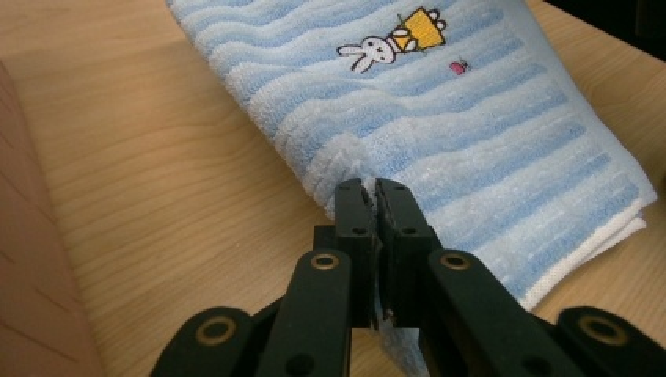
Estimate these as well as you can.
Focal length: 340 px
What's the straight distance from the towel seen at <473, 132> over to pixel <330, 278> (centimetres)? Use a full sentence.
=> The straight-line distance between the towel seen at <473, 132> and pixel <330, 278> is 14.0cm.
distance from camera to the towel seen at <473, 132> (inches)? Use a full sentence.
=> The towel seen at <473, 132> is at a depth of 6.9in.
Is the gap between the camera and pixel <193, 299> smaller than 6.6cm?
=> No
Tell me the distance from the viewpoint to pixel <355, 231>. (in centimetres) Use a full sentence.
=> Pixel <355, 231> appears at a camera distance of 8.2cm.
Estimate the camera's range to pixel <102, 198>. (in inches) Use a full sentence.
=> From the lens, pixel <102, 198> is about 6.1in away.
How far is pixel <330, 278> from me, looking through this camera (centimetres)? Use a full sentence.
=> Measured from the camera, pixel <330, 278> is 6.6cm away.
